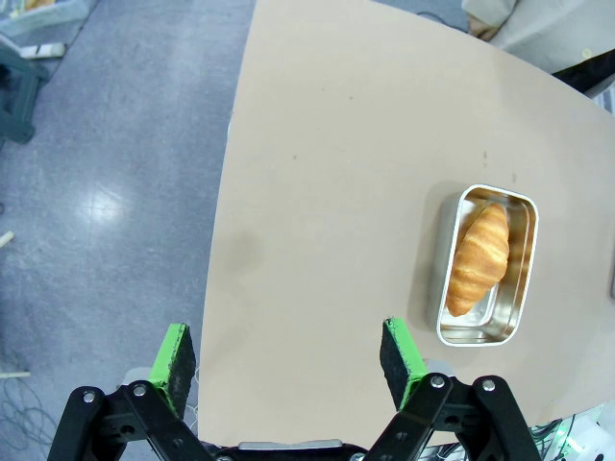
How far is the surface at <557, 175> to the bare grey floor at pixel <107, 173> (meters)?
1.353 m

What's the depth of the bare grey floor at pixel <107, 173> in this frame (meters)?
1.168 m

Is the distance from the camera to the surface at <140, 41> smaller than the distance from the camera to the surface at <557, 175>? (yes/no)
no

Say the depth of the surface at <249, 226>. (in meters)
0.375 m

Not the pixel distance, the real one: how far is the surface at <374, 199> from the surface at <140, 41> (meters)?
1.275 m

